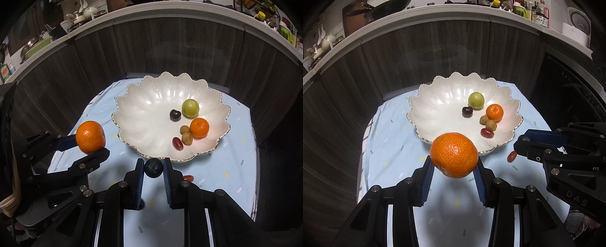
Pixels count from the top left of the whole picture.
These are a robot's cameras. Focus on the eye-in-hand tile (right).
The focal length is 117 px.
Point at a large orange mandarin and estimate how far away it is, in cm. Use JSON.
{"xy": [454, 155], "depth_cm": 8.9}
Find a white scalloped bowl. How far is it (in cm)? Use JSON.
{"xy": [435, 106], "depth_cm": 34.1}
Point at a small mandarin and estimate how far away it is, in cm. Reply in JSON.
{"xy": [494, 112], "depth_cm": 28.0}
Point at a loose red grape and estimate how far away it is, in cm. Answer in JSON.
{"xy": [512, 156], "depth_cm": 23.3}
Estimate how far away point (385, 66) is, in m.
0.42
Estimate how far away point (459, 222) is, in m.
0.17
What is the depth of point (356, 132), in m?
0.66
